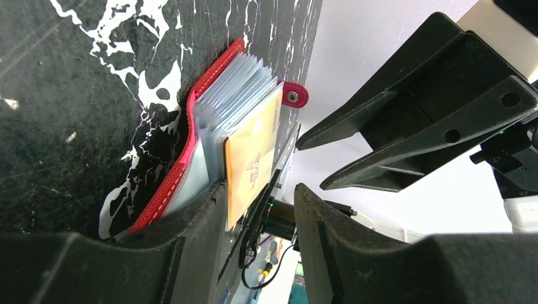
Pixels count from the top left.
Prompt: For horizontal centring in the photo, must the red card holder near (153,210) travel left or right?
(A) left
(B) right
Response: (B) right

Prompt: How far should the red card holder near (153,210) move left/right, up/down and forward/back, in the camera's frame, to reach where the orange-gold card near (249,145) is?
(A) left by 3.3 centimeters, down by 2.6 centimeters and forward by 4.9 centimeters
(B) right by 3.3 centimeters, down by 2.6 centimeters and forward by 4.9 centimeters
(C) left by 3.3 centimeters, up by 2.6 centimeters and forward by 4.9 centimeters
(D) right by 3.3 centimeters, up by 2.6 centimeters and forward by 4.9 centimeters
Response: (D) right by 3.3 centimeters, up by 2.6 centimeters and forward by 4.9 centimeters

